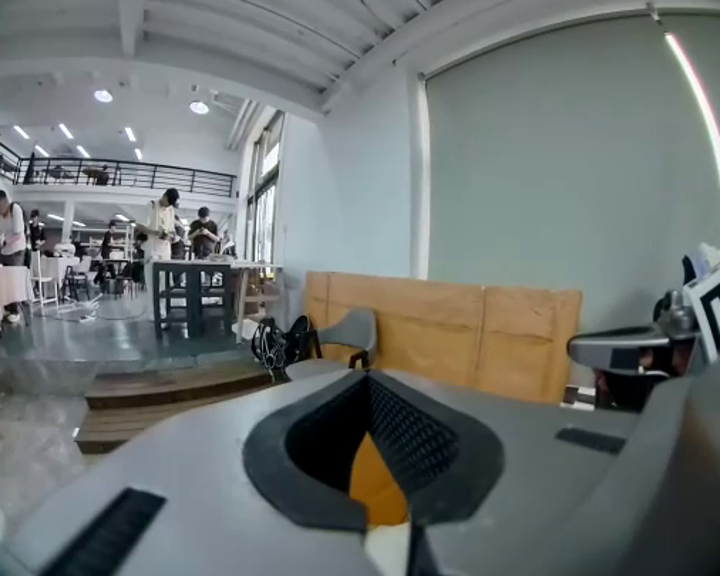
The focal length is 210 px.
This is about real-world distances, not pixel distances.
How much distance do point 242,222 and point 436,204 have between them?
17.908 ft

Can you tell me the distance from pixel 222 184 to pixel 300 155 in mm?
4388

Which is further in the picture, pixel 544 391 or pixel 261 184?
pixel 261 184

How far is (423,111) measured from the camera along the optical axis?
1.180 meters

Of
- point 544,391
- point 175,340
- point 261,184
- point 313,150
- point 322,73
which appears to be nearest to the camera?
point 544,391

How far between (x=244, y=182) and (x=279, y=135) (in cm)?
173.9

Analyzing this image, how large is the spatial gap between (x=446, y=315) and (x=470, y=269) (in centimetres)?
31.9

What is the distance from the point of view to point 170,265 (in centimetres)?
167.6

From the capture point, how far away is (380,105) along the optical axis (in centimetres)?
127.4

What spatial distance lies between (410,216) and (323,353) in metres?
1.336

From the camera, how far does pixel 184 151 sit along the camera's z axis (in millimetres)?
4042

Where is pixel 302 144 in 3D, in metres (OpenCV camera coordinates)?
(-0.718, -1.741, 2.217)

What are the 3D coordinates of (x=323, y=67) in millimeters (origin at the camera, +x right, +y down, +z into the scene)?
(-347, -1996, 1344)

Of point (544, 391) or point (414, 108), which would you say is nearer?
point (544, 391)

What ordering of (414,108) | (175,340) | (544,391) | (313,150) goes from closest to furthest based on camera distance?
(544,391) → (414,108) → (175,340) → (313,150)

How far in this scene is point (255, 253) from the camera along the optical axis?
472.1cm

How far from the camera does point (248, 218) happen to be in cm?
511.8

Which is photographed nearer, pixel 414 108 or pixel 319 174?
pixel 414 108

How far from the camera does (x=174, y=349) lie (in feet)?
5.051

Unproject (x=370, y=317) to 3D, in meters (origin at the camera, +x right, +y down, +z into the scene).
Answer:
(0.067, 0.191, 1.360)

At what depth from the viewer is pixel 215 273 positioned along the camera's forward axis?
2.214m

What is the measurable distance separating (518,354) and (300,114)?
8.628 ft

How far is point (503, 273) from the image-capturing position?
39.45 inches
